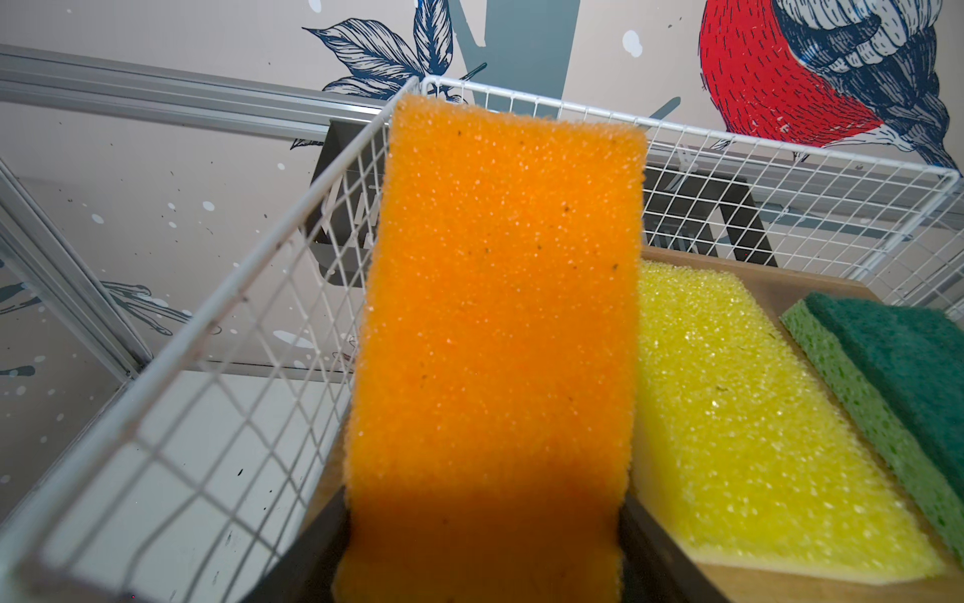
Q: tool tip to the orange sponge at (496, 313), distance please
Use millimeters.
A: That's about 49 millimeters.
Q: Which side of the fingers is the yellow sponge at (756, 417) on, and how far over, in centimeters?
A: Roughly 9.3 centimeters right for the yellow sponge at (756, 417).
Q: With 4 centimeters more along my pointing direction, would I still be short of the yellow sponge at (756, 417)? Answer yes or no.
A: No
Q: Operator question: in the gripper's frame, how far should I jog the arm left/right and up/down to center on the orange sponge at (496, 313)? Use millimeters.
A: To line the gripper up with the orange sponge at (496, 313) in its own frame, it should move 5 millimeters right and 48 millimeters up.
